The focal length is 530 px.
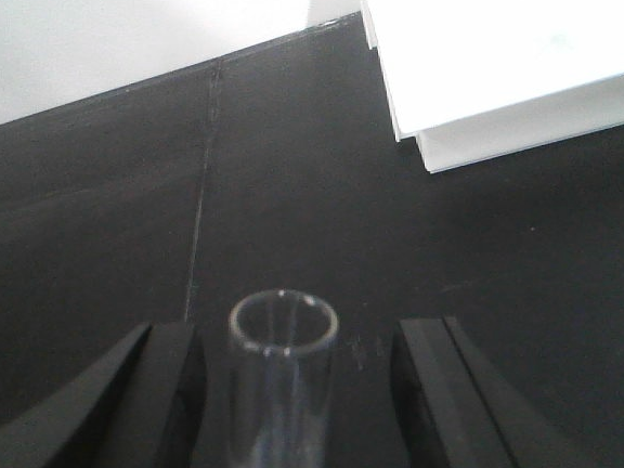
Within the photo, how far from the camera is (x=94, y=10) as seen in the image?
0.514 m

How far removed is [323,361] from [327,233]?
135 millimetres

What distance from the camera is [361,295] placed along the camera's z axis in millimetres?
299

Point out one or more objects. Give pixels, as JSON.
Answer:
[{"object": "clear glass test tube", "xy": [283, 407]}]

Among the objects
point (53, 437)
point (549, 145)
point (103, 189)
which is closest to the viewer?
point (53, 437)

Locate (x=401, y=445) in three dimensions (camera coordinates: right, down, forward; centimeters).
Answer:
(3.9, 9.2, 23.7)

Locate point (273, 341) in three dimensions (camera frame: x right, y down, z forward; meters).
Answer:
(-0.014, 0.040, 0.201)

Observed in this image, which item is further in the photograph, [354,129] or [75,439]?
[354,129]

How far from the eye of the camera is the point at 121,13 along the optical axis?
0.518m

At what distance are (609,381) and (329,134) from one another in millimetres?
254

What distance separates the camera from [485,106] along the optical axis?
0.943ft

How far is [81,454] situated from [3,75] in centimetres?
59.6

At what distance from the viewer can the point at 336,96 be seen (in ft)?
1.468

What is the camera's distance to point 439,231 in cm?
31.3

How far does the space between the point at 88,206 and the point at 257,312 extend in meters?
0.237

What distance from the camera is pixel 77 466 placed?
0.234 feet

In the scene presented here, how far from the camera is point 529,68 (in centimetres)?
28.6
